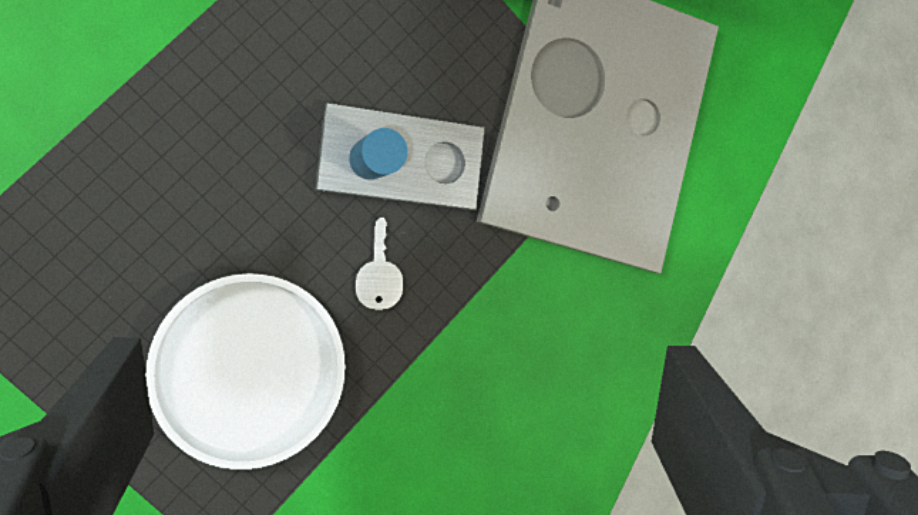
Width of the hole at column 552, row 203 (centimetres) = 0.9
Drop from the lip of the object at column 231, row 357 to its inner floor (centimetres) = 1.2
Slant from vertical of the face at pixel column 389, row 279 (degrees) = 90
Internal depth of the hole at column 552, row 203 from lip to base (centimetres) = 0.7
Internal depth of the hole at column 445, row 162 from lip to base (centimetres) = 0.7
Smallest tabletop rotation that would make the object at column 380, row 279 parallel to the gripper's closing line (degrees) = 88
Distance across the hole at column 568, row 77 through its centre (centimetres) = 4.6
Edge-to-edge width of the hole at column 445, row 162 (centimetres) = 2.3
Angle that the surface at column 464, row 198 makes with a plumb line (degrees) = 90
